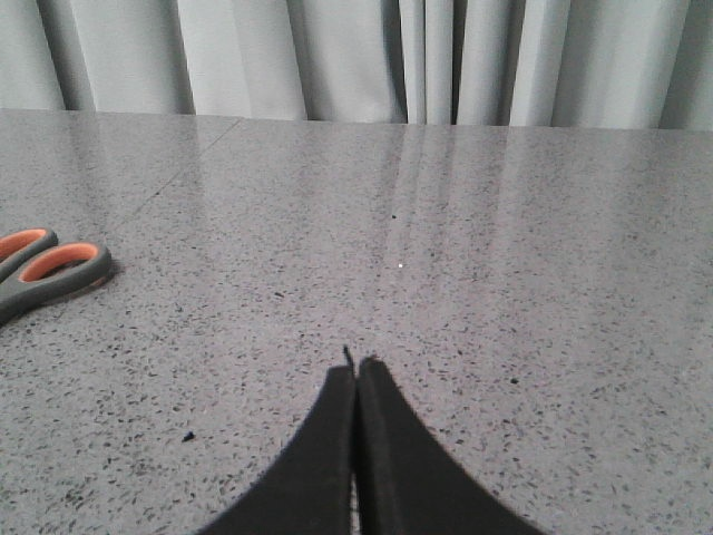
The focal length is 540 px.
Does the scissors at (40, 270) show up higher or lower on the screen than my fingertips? higher
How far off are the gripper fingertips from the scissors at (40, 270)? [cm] 25.1 centimeters
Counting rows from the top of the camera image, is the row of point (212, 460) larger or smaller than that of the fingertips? larger
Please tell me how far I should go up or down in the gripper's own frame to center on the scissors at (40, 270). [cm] down 4.1 centimeters
